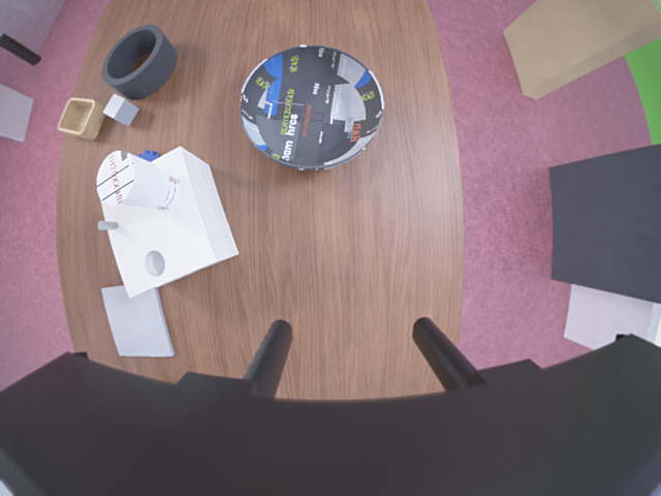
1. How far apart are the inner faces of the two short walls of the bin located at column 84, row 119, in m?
0.07
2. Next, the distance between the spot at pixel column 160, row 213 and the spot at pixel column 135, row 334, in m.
0.18
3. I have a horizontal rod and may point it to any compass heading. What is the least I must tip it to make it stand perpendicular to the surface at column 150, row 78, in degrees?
0
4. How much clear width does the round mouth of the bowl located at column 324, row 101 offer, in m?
0.13
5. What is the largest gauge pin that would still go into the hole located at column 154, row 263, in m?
0.02
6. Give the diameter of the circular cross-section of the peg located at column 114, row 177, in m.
0.04
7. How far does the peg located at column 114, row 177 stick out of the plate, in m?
0.07
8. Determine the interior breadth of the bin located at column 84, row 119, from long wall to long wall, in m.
0.04
